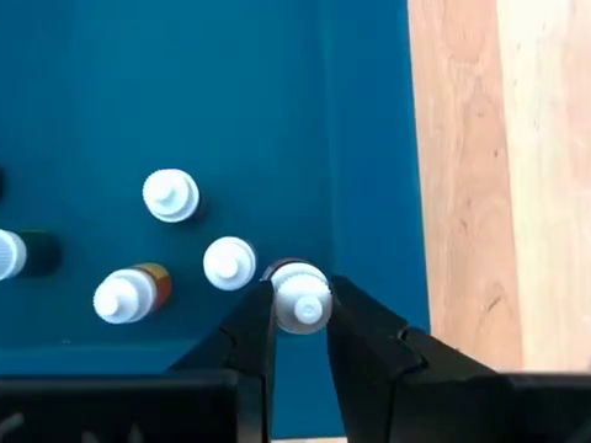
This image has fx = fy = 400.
Point x=459, y=218 lies at roughly 0.182 m from the camera.
From where the picture was taken, point x=111, y=247 is about 0.164 m away.
The distance from the camera to point x=324, y=155 is 0.177 m.
The camera sees point x=546, y=368 at a depth of 0.180 m.
The Euclidean distance from point x=459, y=218 to point x=413, y=238 measures 0.027 m.
